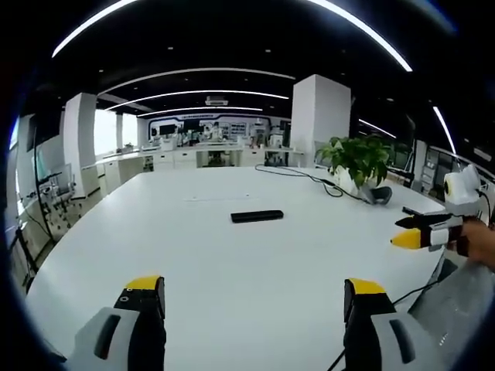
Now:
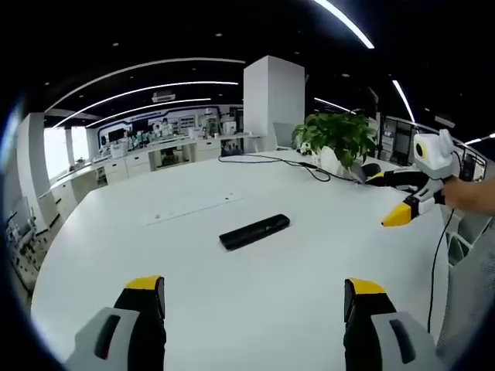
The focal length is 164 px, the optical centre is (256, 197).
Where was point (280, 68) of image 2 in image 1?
[327, 87]
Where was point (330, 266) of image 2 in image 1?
[297, 248]
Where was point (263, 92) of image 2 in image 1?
[310, 110]
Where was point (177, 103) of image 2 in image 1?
[229, 109]
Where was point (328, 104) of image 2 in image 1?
[374, 128]
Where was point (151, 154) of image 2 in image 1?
[199, 154]
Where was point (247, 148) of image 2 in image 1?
[290, 162]
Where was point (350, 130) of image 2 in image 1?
[364, 153]
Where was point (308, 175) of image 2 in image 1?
[322, 190]
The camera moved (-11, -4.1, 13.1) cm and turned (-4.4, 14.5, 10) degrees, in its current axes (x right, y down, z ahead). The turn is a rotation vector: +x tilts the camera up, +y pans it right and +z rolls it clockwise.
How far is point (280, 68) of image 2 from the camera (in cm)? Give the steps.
In image 1: (327, 87)
Lens distortion: too large to triangulate
Depth by eye ≈ 247.6 cm
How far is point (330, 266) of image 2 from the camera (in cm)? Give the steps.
In image 1: (297, 248)
Lens distortion: too large to triangulate
Depth by eye ≈ 24.1 cm
